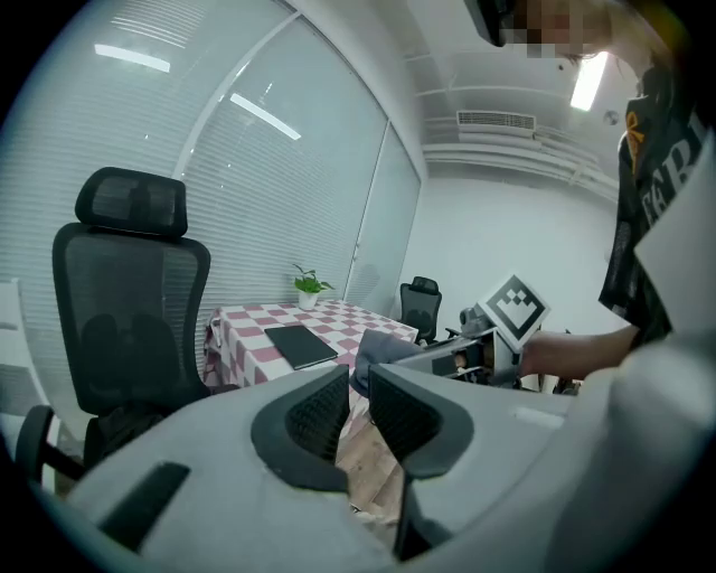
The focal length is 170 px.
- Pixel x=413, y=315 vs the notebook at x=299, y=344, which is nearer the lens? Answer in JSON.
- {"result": "notebook at x=299, y=344"}
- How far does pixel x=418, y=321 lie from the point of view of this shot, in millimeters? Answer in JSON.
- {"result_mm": 1781}
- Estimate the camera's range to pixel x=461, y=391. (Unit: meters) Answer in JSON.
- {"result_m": 0.066}
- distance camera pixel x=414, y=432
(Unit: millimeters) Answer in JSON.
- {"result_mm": 63}
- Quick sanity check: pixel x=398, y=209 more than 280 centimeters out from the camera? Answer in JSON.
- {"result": false}
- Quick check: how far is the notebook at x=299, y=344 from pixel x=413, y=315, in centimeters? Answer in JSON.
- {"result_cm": 156.0}
